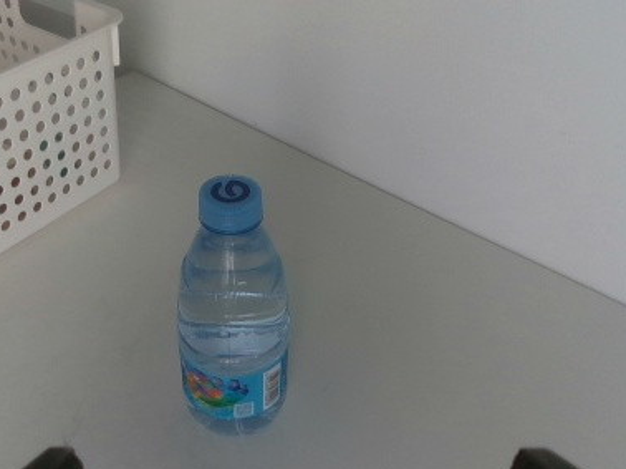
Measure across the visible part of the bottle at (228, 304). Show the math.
Real size ≈ 5.9 cm
Opposite edges: (179, 304), (287, 304)
Apparent size = 287 − 179 = 108 px
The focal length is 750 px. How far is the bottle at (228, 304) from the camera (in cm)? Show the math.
Depth = focal length × real size / apparent size = 750 × 5.9 / 108 = 41.0 cm
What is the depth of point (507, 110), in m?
0.551
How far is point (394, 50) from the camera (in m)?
0.586
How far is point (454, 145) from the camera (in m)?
0.597
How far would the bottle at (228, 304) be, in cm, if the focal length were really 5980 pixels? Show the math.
Depth = focal length × real size / apparent size = 5980 × 5.9 / 108 = 326.7 cm
